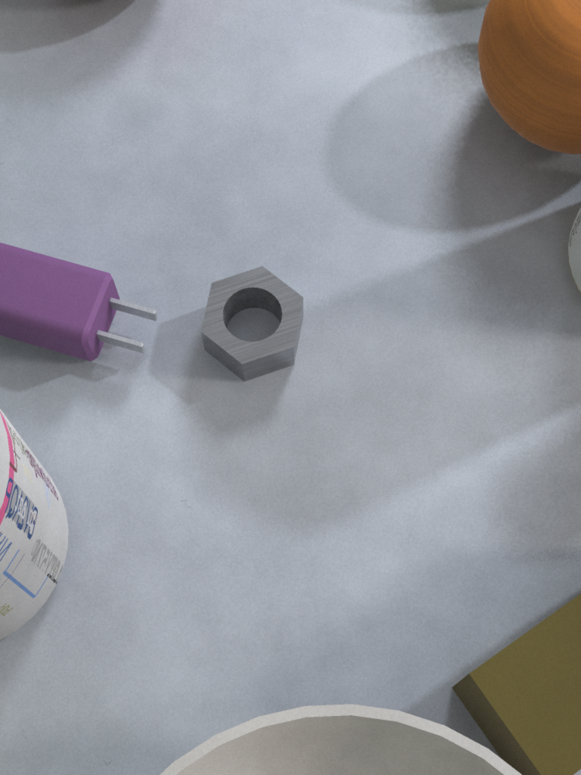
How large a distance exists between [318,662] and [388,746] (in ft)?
0.151

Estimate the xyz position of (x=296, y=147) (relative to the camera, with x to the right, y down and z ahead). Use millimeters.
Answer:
(2, -90, 432)

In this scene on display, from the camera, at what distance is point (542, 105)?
38.7 cm

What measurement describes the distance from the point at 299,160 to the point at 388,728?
0.699 feet

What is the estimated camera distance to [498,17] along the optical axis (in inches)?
15.38

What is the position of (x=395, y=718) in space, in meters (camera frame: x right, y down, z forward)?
(0.029, 0.091, 0.316)

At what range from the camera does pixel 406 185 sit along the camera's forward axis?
426 mm

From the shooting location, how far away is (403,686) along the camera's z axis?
1.192ft

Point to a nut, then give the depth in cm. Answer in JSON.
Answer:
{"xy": [241, 298], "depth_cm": 40.0}

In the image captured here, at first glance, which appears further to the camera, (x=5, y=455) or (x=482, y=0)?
(x=482, y=0)

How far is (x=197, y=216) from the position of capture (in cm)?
42.2

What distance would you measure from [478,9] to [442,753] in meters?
0.287

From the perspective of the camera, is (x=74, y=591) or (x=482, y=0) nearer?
(x=74, y=591)

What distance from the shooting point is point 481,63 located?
0.405 meters

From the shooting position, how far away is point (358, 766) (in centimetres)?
33.4

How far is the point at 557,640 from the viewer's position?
32.9 centimetres

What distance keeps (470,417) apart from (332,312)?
0.202ft

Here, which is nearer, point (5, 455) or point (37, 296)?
point (5, 455)
